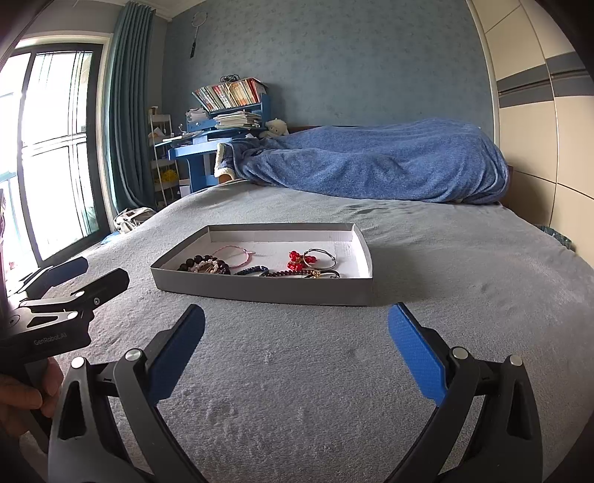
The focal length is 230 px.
- What depth does the camera see the surface at x=134, y=241 at? Answer in a sentence.
- From the viewpoint of this photo, the surface at x=134, y=241 is 0.5 m away.
- depth check: the surface at x=160, y=172 beyond the surface at x=138, y=128? (Y/N)
- Y.
- The surface at x=368, y=424 vs the surface at x=388, y=102: is the first one nearer the camera? (Y/N)
- Y.
- What distance separates the surface at x=121, y=175 from the camera? Answer in a sentence.
- By my estimate, the surface at x=121, y=175 is 1.5 m from the camera.
- Using depth, how far is the surface at x=134, y=241 from the surface at x=388, y=102? Answer in a sentence.
- The distance of the surface at x=134, y=241 from the surface at x=388, y=102 is about 1.8 m.
- What is the distance between the surface at x=138, y=128 and the surface at x=368, y=424, measured point to point? Answer in a sentence.
- From the surface at x=138, y=128 to the surface at x=368, y=424 it is 2.4 m.
